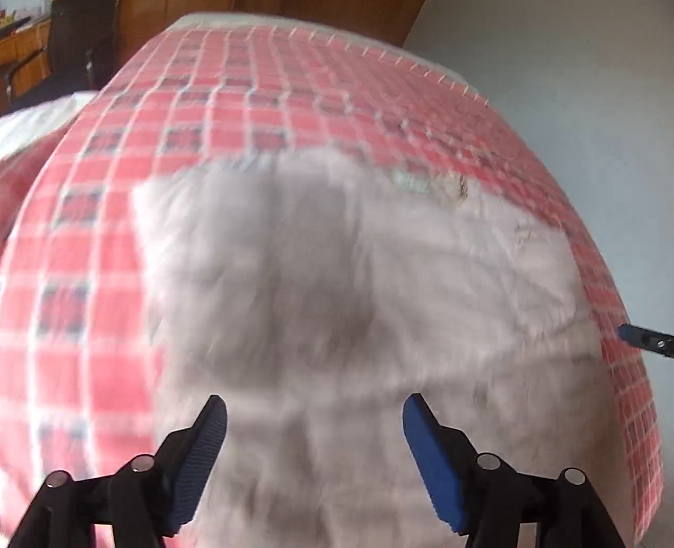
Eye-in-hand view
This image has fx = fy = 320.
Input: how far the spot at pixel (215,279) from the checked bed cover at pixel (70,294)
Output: 10.8 cm.
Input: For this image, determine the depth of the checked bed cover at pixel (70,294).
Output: 16.1 cm.
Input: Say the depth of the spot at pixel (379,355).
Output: 19.9 cm.
